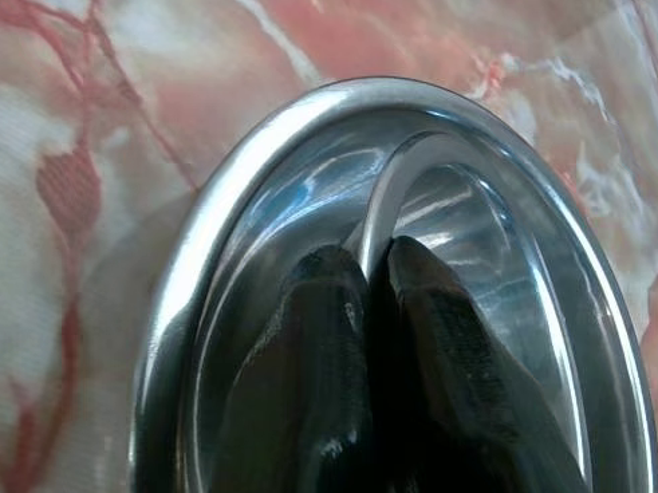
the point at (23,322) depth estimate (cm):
11.5
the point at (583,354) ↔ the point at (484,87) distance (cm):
14.0
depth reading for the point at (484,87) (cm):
26.2
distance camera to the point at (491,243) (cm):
16.8
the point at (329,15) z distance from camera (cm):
20.5
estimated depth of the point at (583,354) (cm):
18.0
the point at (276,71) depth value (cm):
18.0
